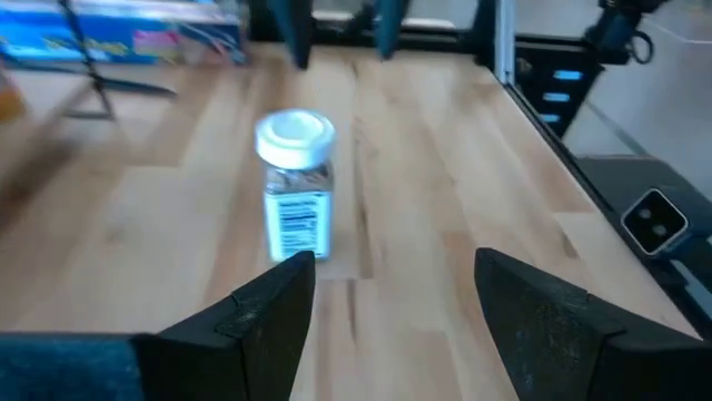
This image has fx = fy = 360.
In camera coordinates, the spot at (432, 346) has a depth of 233 mm.
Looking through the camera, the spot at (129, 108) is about 404 mm away.
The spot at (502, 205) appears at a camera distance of 339 mm.
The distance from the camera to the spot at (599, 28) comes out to 627 mm.
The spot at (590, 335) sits 60 mm from the camera.
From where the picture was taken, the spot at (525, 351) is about 79 mm away.
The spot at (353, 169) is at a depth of 360 mm.
